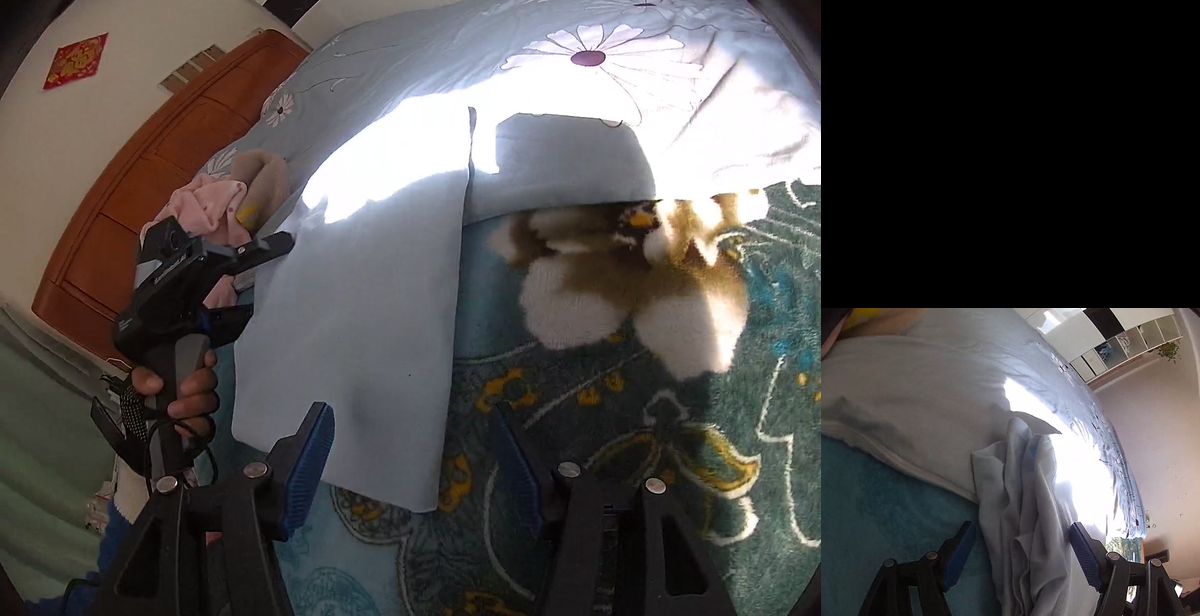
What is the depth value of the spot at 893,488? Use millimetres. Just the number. 98
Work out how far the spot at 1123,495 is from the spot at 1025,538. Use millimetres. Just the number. 579
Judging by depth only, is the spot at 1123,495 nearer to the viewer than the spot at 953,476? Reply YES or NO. NO
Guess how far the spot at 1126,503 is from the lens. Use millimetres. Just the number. 478
